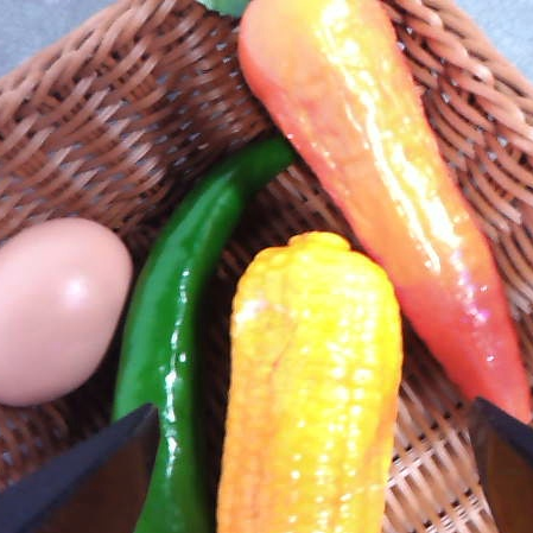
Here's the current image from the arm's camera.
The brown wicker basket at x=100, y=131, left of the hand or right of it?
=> Left
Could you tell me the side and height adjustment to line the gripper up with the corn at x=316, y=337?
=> Left by 0.1 cm, up by 1.2 cm
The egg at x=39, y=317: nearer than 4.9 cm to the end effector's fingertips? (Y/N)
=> N
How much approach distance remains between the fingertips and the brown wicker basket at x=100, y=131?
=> About 7.3 cm
